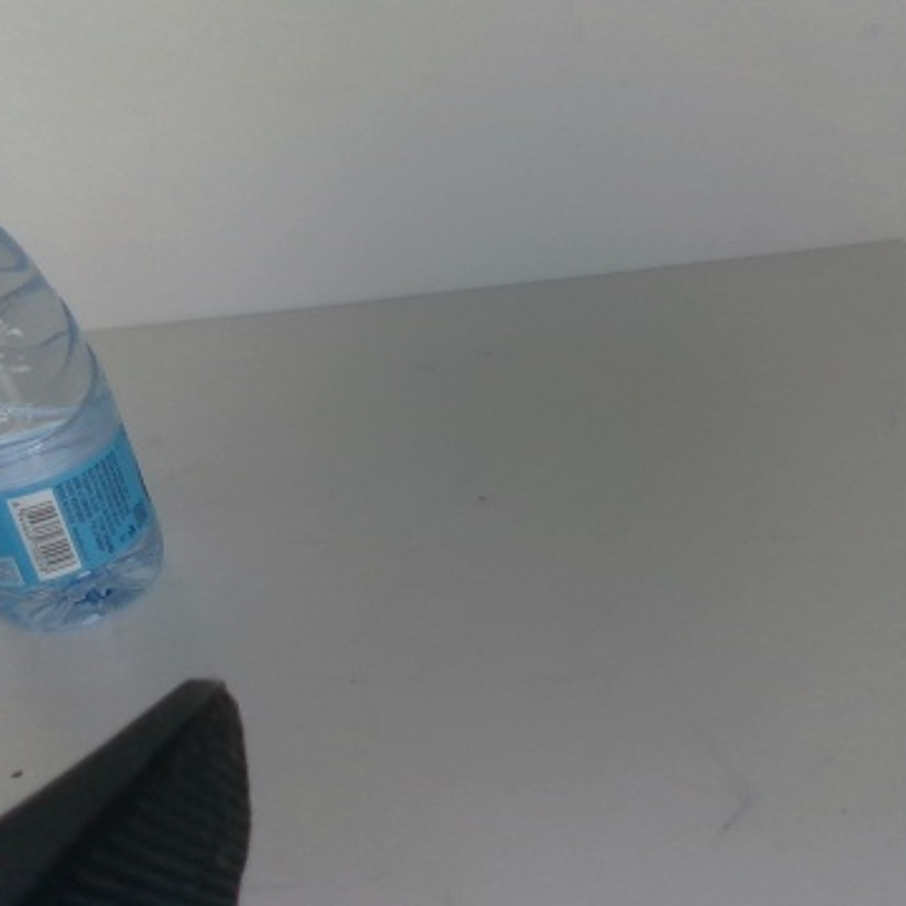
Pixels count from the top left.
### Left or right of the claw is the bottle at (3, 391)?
left

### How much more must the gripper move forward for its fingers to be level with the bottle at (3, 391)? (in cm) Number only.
24.1

